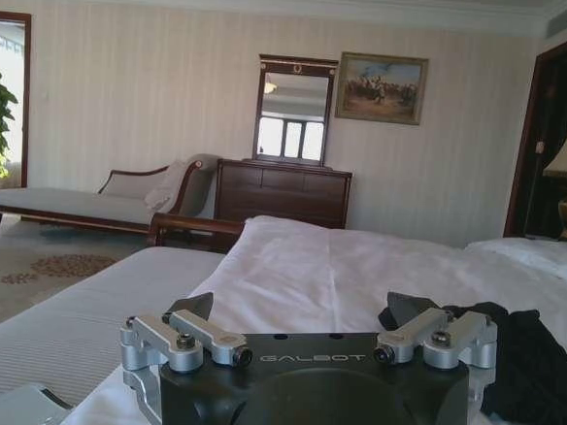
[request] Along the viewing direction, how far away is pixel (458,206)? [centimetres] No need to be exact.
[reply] about 369 cm
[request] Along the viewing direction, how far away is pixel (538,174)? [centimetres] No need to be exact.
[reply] about 343 cm
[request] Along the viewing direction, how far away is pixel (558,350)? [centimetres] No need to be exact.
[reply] about 58 cm
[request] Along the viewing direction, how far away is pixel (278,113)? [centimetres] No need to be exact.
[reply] about 367 cm
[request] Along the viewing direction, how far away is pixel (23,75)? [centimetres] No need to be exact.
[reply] about 381 cm
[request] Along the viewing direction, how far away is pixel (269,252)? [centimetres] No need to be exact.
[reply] about 117 cm
